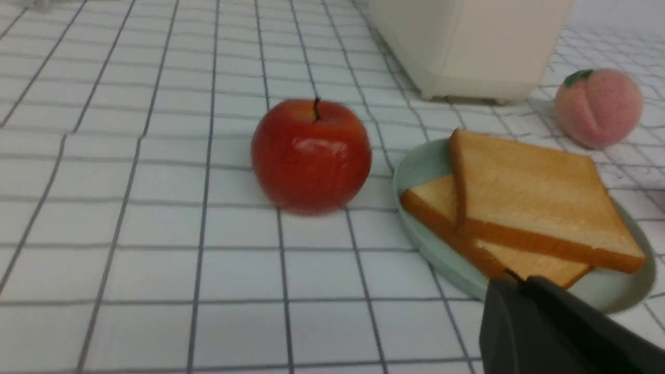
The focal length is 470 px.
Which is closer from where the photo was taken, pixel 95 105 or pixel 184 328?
pixel 184 328

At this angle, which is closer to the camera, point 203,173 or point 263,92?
point 203,173

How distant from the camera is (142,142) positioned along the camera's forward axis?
0.330 m

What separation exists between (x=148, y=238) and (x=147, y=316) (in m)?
0.052

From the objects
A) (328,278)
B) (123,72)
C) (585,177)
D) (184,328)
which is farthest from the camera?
(123,72)

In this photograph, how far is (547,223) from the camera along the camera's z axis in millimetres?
287

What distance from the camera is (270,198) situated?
11.73 inches

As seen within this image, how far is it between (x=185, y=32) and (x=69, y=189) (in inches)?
10.61

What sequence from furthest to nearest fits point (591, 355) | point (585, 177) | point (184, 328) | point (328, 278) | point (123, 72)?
point (123, 72), point (585, 177), point (328, 278), point (184, 328), point (591, 355)

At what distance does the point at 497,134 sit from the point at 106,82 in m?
0.348

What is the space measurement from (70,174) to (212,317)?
0.138 meters

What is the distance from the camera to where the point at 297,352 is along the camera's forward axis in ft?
0.755

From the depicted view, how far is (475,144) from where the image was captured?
0.342 meters

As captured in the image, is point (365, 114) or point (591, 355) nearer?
point (591, 355)

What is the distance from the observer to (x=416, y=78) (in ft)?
1.548

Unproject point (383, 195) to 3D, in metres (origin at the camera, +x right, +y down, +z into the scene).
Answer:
(0.034, 0.002, 0.334)

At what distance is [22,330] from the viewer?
20.8cm

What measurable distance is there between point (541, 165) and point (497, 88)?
15.8cm

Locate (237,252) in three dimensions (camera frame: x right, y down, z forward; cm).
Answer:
(-5.7, 3.5, 27.1)

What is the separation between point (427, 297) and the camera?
0.274 metres

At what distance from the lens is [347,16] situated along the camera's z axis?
61.4 cm

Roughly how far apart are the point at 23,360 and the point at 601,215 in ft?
1.069

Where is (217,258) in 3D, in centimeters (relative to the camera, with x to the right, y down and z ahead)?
(-6.7, 3.7, 26.4)
